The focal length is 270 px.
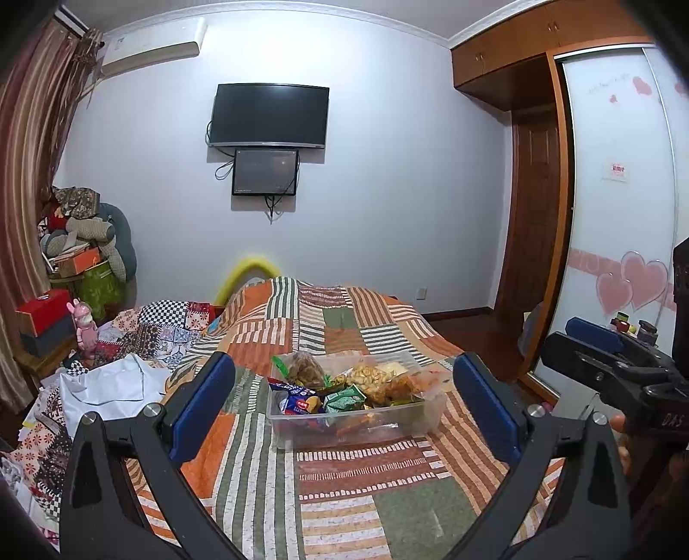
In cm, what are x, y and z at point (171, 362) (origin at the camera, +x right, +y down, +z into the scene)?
(-62.1, 30.1, 76.5)

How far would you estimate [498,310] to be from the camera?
2220mm

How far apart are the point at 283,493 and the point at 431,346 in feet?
1.819

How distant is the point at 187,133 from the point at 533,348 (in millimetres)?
2454

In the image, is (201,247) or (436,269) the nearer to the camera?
(201,247)

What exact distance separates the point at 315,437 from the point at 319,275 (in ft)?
4.939

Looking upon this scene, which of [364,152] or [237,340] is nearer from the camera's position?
[237,340]

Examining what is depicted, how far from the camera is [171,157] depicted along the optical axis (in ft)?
4.207

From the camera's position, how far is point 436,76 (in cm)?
158.5

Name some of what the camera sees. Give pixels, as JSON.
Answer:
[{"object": "clear plastic snack-filled box", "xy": [353, 414]}]

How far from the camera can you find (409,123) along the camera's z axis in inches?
65.01

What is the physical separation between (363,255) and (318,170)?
0.658 meters

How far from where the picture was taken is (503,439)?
0.065 m

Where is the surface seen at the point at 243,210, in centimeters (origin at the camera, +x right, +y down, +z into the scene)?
(-63.4, -42.3, 152.9)

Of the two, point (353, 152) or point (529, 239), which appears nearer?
point (353, 152)

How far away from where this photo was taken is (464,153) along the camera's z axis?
6.038 ft

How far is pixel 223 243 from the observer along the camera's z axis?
154.7cm

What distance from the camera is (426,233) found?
1.940 metres
